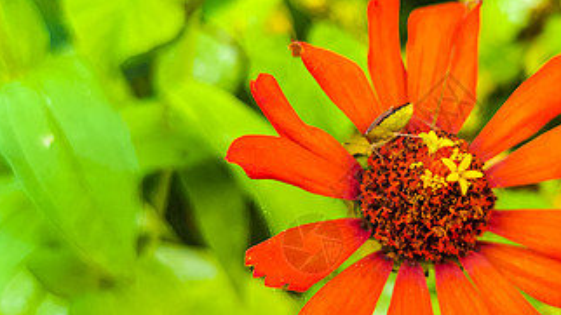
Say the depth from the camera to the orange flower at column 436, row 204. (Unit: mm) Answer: about 203 mm
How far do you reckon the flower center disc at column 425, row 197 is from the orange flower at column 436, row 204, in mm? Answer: about 2 mm
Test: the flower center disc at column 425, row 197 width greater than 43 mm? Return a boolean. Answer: false
